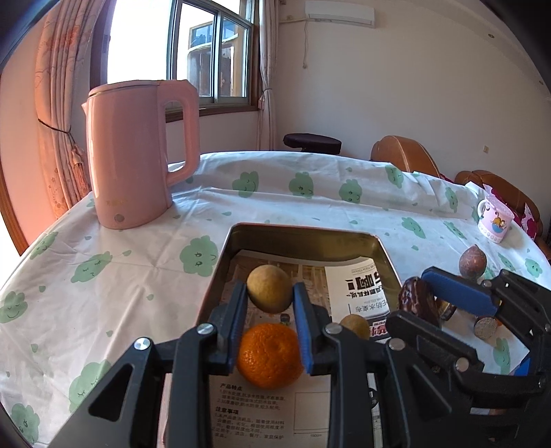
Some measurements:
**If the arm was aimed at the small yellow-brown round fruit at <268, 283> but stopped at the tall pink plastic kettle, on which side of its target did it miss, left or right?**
left

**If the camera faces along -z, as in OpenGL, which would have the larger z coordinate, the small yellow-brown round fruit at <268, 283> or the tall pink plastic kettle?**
the small yellow-brown round fruit

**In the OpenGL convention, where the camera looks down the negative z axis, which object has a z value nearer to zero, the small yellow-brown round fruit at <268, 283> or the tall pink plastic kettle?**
the small yellow-brown round fruit

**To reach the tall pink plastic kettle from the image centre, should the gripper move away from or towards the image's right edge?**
away from

